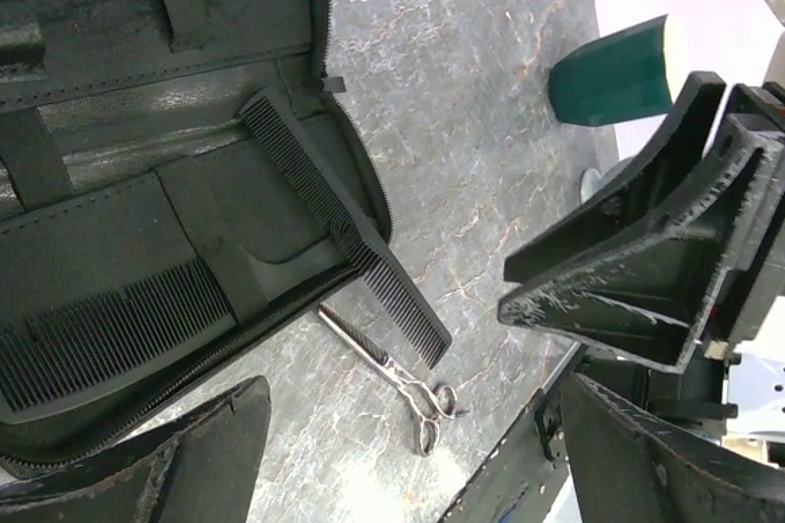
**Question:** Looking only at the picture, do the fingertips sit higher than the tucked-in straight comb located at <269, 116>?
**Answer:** No.

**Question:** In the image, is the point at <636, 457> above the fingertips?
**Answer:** No.

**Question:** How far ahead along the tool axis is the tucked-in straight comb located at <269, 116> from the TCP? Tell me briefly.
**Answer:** Looks like 16.3 centimetres.

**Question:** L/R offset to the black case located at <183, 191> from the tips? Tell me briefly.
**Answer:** About 10.1 centimetres to the left, I think.

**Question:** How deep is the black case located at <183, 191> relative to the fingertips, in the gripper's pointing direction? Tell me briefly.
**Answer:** Around 10.8 centimetres to go.

